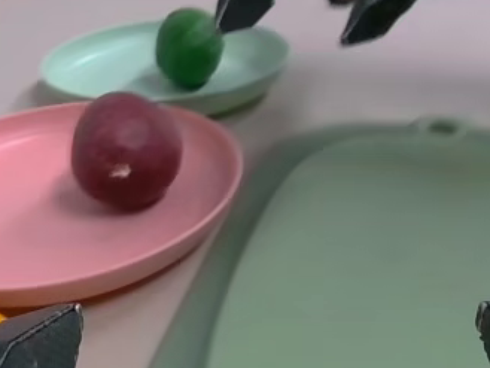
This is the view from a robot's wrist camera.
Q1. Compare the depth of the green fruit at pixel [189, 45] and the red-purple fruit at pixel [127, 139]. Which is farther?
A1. The green fruit

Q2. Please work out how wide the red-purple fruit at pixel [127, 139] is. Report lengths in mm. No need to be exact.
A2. Roughly 58 millimeters

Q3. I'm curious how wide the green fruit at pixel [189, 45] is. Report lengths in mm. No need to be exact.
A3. Roughly 50 millimeters

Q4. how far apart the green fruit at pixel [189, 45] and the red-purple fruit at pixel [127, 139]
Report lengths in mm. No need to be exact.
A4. Roughly 169 millimeters

